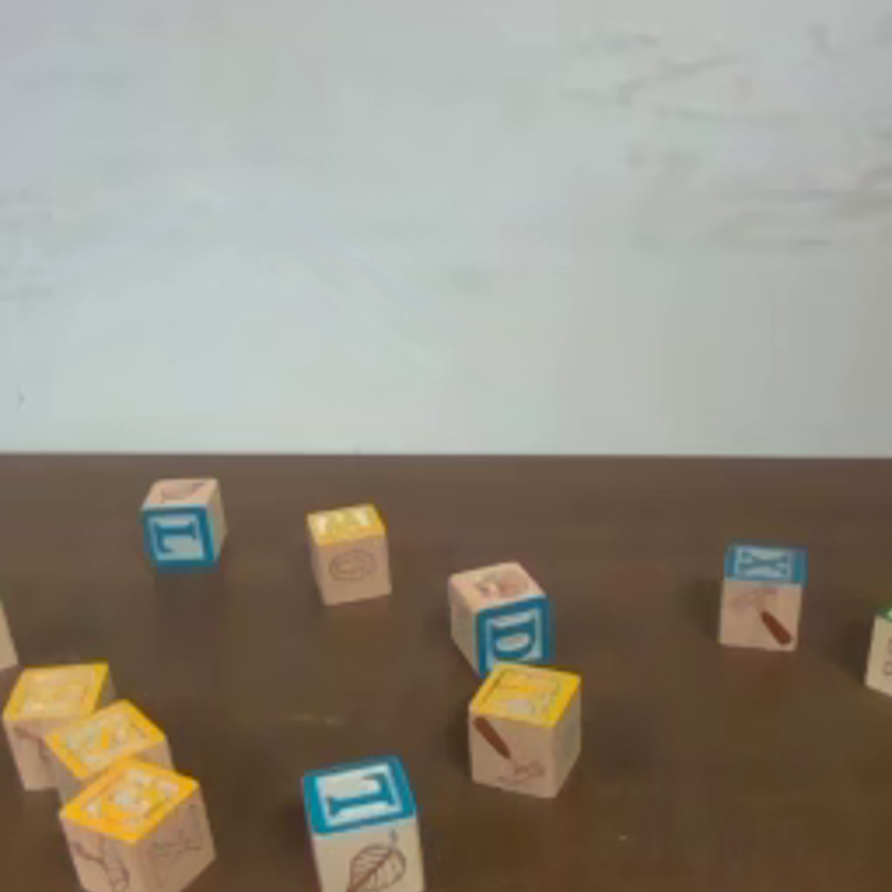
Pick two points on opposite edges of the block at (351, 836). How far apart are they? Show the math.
Actual size ≈ 3.0 cm
Endpoints: (314, 843), (417, 824)
Apparent size = √((417 - 314)² + (843 - 824)²) = 105 px
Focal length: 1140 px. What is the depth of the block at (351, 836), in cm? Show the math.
Distance = focal length · actual size / apparent size = 1140 · 3.0 / 105 = 32.6 cm
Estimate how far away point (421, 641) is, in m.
0.470
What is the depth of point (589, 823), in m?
0.368
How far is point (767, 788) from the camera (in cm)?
38.1
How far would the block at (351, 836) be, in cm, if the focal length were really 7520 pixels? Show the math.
Distance = focal length · actual size / apparent size = 7520 · 3.0 / 105 = 214.9 cm
